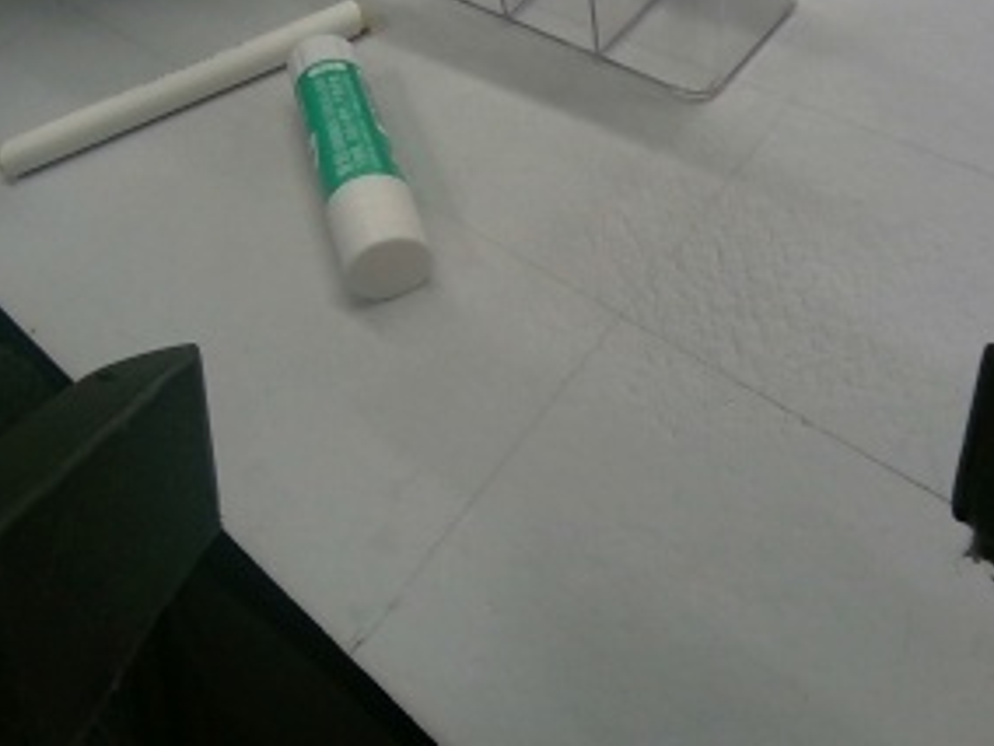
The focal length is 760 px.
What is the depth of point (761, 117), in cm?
23.5
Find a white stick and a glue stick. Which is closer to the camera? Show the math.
White stick: at (120, 113), depth: about 27.8 cm
Glue stick: at (376, 232), depth: about 20.6 cm
Depths: 20.6 < 27.8
Closer to the camera: glue stick
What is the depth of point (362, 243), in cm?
20.6
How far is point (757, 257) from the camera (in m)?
0.21
